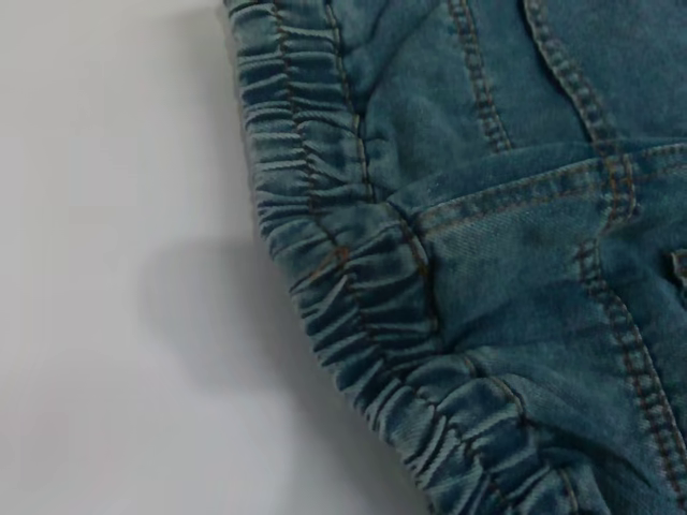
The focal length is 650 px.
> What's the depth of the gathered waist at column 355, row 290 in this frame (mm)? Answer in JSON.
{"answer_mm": 219}
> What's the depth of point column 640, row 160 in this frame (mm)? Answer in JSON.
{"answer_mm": 238}
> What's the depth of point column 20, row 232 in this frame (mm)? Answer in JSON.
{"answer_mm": 224}
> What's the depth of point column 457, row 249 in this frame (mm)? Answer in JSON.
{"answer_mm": 225}
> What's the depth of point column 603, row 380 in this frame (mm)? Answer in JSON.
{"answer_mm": 222}
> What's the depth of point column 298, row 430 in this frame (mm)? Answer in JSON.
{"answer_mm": 211}
